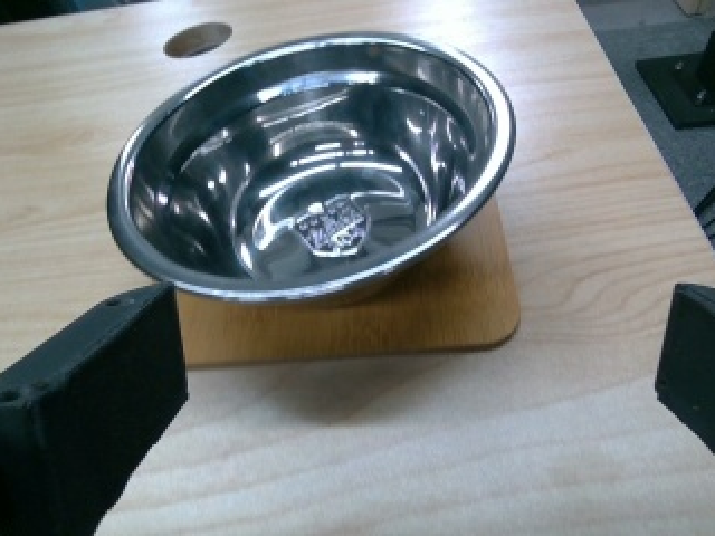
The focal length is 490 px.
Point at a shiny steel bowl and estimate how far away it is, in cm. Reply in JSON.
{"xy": [309, 168], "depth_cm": 20.6}
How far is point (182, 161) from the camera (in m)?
0.185
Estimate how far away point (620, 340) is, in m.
0.155
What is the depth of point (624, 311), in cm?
16.1
